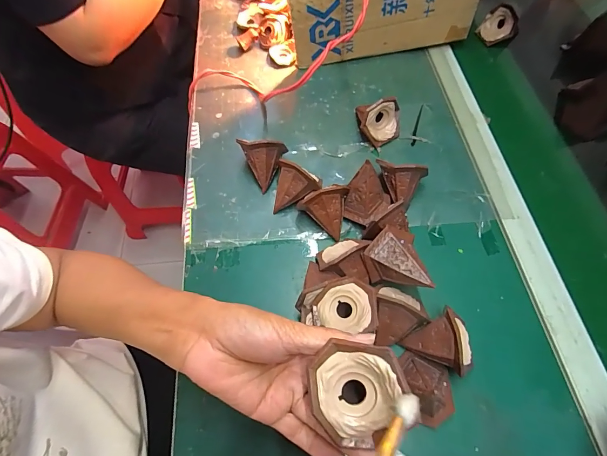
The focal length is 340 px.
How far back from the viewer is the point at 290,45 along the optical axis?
57.6cm

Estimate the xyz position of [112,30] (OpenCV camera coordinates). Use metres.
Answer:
(-0.295, -0.305, 0.517)

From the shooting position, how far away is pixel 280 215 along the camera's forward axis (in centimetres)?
43.9

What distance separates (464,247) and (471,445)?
210mm

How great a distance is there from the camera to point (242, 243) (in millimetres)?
420

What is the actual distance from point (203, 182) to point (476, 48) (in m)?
0.558

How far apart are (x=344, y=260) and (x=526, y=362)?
0.716ft

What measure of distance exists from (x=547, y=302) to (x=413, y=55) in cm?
44.3

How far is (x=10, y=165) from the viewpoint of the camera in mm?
1125

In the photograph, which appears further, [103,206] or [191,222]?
[103,206]

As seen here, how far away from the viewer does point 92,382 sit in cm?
38.8

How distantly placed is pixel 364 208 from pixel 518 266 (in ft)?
0.647

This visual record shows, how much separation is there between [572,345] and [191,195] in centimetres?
47.9

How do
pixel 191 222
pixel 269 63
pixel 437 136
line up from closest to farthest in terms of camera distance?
pixel 191 222 → pixel 437 136 → pixel 269 63

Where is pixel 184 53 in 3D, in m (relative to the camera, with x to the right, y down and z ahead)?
(-0.256, -0.378, 0.725)

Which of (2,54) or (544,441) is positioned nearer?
(544,441)

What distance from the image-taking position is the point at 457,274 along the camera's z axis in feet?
1.311

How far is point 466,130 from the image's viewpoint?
505 mm

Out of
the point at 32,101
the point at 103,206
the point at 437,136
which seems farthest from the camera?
the point at 103,206

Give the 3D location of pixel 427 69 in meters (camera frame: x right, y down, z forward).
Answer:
(0.212, -0.270, 0.570)

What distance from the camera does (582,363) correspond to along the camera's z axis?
348 mm

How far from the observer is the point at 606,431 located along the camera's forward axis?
1.049ft

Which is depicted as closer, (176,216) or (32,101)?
(32,101)
